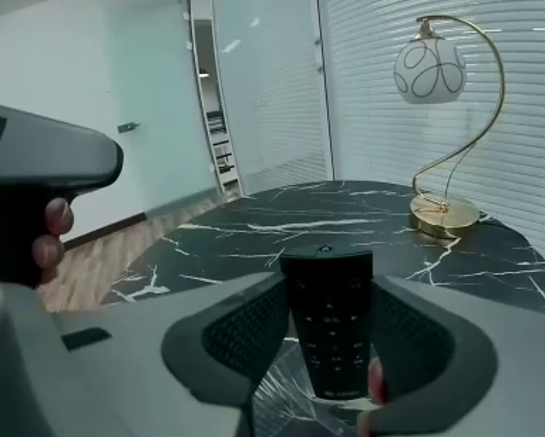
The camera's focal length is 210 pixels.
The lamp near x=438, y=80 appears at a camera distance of 21.3 centimetres.
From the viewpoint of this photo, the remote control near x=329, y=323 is 11.2 centimetres away.
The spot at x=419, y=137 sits 44.9 centimetres from the camera.
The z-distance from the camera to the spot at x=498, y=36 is 16.7 centimetres.
